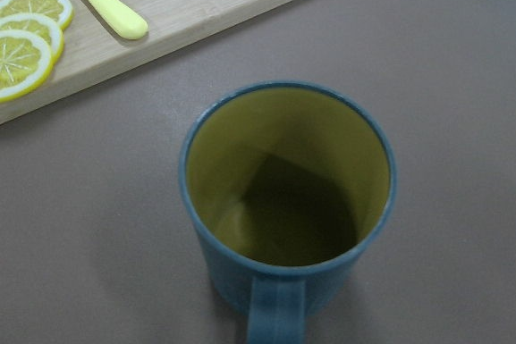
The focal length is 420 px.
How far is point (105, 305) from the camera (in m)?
0.210
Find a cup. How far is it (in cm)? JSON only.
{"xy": [287, 165], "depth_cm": 22.2}
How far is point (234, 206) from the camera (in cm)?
23.7
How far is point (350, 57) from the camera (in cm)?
33.0
